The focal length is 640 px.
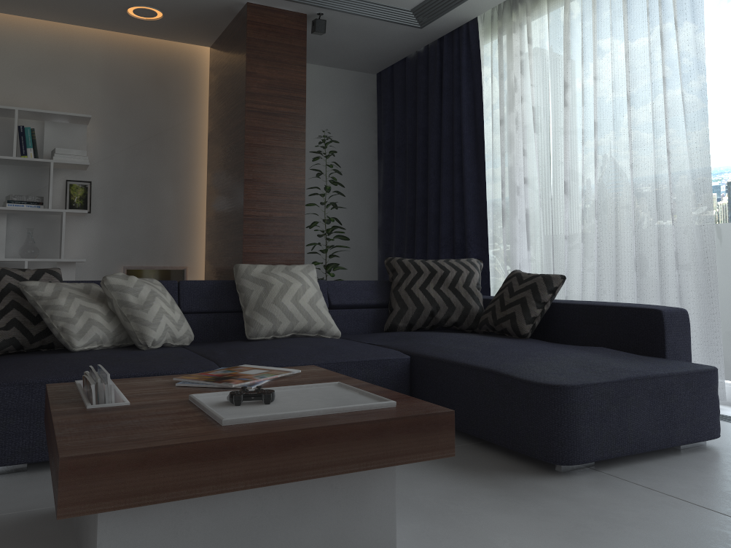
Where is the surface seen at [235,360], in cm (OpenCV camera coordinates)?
(-52, 34, 259)

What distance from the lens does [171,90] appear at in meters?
5.29

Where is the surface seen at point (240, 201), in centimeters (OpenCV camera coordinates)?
(-87, -50, 445)

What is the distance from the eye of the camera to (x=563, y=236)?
13.5ft

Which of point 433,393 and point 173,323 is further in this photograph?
point 173,323

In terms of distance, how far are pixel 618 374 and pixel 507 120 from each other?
2.67m

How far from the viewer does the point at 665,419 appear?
232 cm

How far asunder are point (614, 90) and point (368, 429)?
305 centimetres

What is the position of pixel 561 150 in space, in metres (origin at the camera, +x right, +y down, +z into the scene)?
(1.26, -0.79, 4.09)

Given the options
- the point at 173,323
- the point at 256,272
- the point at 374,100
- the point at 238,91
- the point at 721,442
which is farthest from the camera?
the point at 374,100

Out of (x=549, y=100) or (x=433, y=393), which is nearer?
(x=433, y=393)

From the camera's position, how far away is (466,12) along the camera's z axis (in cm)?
456

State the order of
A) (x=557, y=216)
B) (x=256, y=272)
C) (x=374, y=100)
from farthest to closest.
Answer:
(x=374, y=100) → (x=557, y=216) → (x=256, y=272)

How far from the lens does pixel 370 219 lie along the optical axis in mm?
6037

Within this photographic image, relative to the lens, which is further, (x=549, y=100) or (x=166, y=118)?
(x=166, y=118)

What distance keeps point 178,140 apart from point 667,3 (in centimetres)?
377

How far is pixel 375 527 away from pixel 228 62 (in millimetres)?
4092

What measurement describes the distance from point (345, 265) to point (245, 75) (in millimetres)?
2110

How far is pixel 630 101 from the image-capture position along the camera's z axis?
3.54m

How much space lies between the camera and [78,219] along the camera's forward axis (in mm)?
4977

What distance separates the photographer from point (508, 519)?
5.77 feet

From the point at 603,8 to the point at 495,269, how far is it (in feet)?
6.16

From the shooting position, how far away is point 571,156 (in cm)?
396
